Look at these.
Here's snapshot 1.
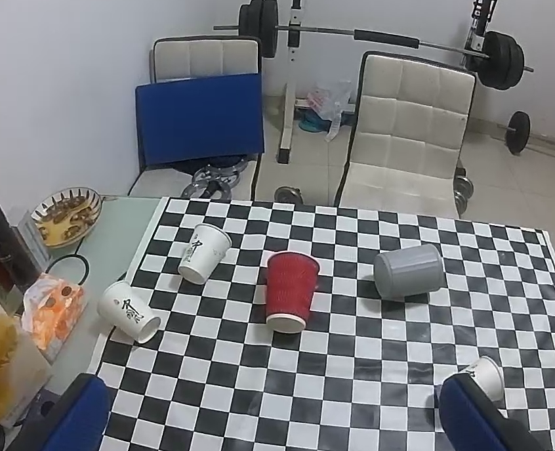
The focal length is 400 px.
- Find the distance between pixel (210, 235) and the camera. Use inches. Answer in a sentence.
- It's roughly 27.6 inches from the lens.
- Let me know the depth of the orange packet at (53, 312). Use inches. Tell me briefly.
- Somewhere near 23.2 inches.
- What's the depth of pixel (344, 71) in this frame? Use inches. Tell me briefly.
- Somewhere near 90.8 inches.
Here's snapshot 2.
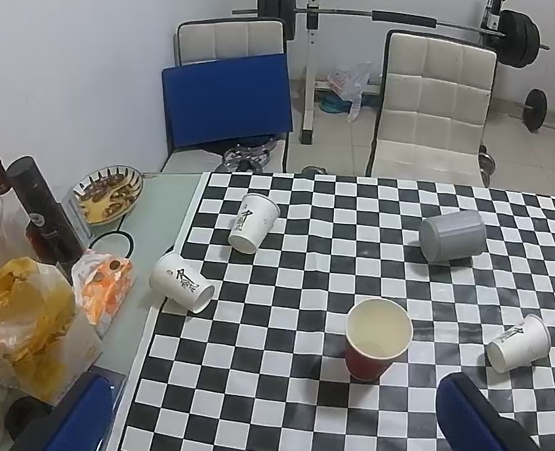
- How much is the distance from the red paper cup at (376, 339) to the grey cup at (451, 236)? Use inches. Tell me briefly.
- Roughly 10.3 inches in a straight line.
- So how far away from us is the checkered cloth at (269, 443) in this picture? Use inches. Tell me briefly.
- Approximately 19.3 inches.
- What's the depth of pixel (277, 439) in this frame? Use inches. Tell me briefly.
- Close to 19.5 inches.
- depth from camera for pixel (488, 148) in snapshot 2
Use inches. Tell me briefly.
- Estimated at 85.2 inches.
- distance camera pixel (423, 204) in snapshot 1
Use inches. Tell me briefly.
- About 52.6 inches from the camera.
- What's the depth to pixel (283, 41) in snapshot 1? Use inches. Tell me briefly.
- Roughly 84.1 inches.
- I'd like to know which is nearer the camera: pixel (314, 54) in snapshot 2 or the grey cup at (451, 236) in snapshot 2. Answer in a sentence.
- The grey cup at (451, 236) in snapshot 2 is nearer the lens.
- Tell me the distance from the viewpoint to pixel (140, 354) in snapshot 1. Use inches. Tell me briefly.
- Roughly 23.6 inches.
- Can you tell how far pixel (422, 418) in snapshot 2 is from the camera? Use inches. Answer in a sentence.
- The depth is 19.8 inches.
